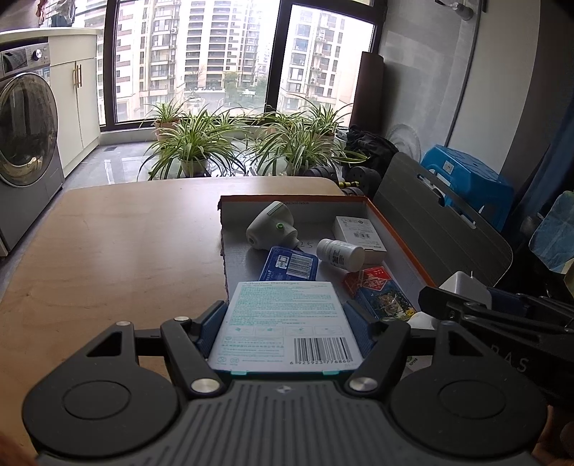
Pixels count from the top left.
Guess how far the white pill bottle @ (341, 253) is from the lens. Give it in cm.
31.2 cm

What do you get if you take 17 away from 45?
28

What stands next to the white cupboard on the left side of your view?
A washing machine

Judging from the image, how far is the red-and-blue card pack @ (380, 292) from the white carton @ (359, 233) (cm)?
10.3 cm

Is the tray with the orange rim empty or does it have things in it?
It has things in it

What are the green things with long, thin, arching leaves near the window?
Potted plants

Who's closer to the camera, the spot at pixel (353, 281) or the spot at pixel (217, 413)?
the spot at pixel (217, 413)

